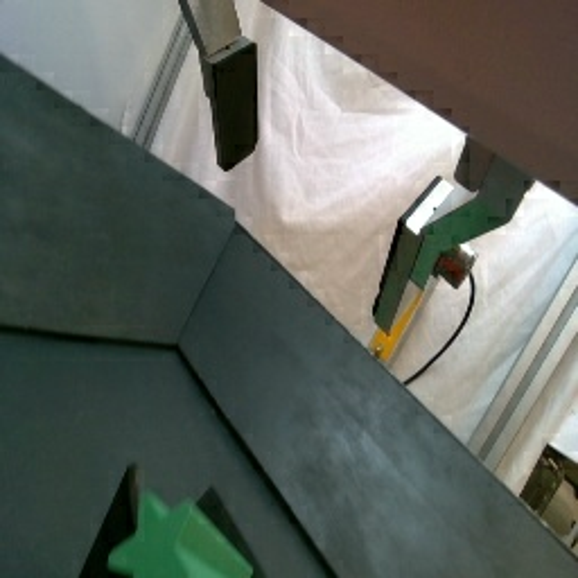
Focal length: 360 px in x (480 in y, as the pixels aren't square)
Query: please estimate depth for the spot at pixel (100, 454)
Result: 11.9 inches
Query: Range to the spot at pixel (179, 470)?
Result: 13.6 inches
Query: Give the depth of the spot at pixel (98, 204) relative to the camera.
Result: 16.7 inches
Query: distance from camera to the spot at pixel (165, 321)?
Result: 19.5 inches
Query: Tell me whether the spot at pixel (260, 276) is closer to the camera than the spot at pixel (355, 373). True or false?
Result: False
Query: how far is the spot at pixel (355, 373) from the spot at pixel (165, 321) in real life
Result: 10.6 inches
